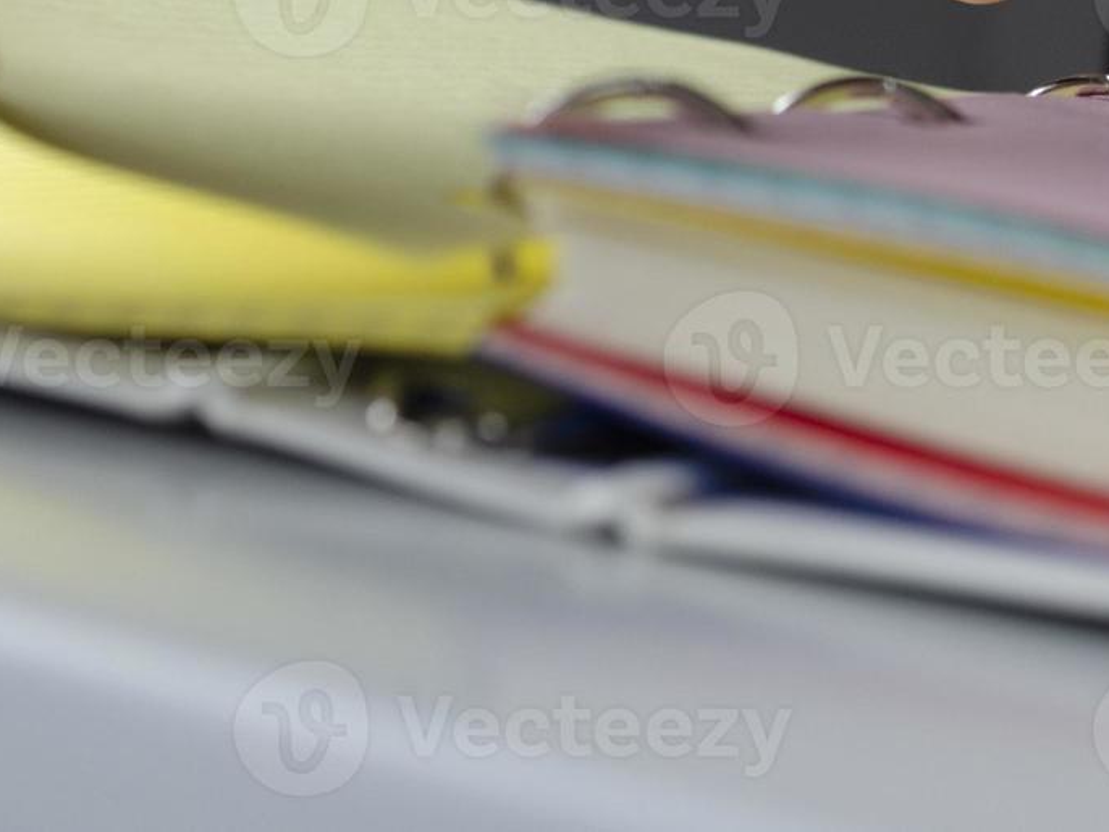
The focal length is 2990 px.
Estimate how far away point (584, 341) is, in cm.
36.5
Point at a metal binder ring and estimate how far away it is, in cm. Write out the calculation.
Pixel: (636, 96)
Edges: (537, 109), (749, 125)
Span in pixels = sqrt((749 - 537)^2 + (125 - 109)^2) = 213 px
True span: about 2.6 cm
Distance from the camera = focal length * true span / span in pixels = 2990 * 2.6 / 213 = 36.5 cm
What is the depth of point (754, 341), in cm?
35.9
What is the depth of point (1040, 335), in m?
0.353
